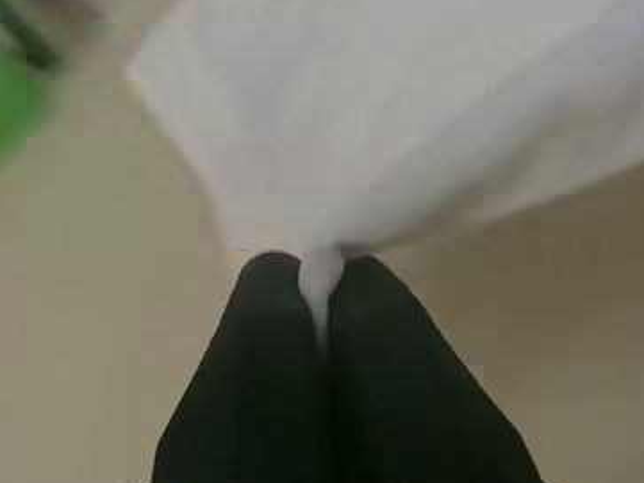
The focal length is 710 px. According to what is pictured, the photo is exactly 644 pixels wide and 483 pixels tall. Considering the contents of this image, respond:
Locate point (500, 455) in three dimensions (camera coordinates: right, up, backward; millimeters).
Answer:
(15, -18, -62)

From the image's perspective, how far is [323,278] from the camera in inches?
3.38

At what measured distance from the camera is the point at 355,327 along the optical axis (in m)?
0.07

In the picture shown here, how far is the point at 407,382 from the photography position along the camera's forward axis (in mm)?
66

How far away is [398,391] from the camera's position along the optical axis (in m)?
0.07

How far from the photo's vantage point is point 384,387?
66 mm

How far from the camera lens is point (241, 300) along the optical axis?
75 millimetres

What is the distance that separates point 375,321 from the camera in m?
0.07

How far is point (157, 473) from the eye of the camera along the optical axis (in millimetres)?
60

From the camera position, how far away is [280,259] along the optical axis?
84 mm

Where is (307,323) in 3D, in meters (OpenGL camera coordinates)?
(-0.002, -0.009, -0.074)
